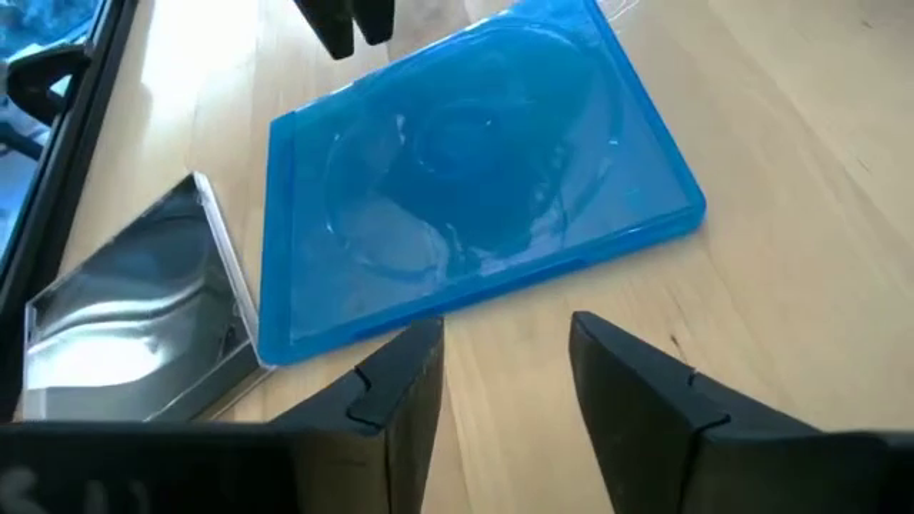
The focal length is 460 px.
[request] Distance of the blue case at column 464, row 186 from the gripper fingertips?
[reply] 3.8 in
